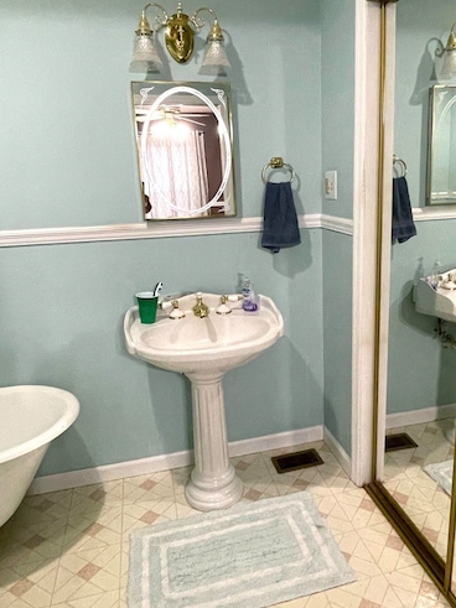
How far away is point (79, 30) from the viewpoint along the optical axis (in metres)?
1.90

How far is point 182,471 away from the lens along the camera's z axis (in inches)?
95.2

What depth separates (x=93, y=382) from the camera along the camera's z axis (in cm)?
225

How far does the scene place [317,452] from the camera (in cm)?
246

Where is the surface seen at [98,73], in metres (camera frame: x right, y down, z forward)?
(-0.51, -0.92, 1.95)

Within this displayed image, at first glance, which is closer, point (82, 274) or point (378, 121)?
point (378, 121)

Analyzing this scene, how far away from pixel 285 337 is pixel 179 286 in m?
0.59

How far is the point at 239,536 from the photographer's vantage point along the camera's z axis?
1.93 metres

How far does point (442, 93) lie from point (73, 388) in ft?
6.20

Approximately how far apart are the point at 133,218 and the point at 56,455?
1149 mm

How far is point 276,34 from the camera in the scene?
2025 mm

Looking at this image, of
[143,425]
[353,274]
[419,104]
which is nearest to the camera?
[419,104]

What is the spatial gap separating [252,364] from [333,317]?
1.53 ft

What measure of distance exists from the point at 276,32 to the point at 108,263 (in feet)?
4.04

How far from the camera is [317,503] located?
82.1 inches

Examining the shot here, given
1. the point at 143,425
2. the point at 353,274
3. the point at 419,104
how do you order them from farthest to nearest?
the point at 143,425
the point at 353,274
the point at 419,104

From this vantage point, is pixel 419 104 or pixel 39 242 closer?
pixel 419 104

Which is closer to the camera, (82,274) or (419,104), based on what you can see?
(419,104)

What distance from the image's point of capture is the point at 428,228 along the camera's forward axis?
1.58 meters

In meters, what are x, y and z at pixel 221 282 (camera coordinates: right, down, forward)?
(-0.02, -0.10, 2.22)

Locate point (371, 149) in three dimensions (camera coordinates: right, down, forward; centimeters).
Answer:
(55, -60, 178)

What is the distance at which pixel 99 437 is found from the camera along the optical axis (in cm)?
232

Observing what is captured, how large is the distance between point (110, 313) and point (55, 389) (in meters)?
0.39
